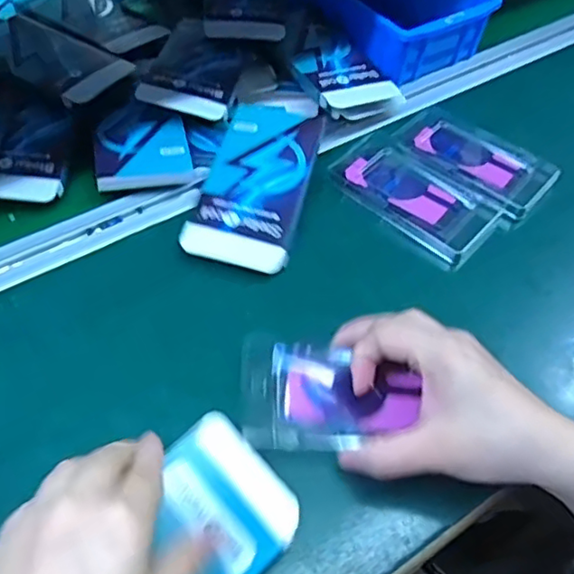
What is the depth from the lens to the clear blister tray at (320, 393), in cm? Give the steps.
Edge pixels: (240, 390), (421, 404)
Actual span across the line of sight: about 11.0 cm
Span in the image = sqrt((421 - 240)^2 + (404 - 390)^2) = 182 px
Focal length: about 610 px
Depth = focal length * actual span / span in the image = 610 * 11.0 / 182 = 36.9 cm
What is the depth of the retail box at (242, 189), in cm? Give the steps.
Edge pixels: (273, 107), (228, 264)
Actual span across the line of sight: about 13.2 cm
Span in the image = sqrt((273 - 228)^2 + (264 - 107)^2) = 163 px
Depth = focal length * actual span / span in the image = 610 * 13.2 / 163 = 49.4 cm
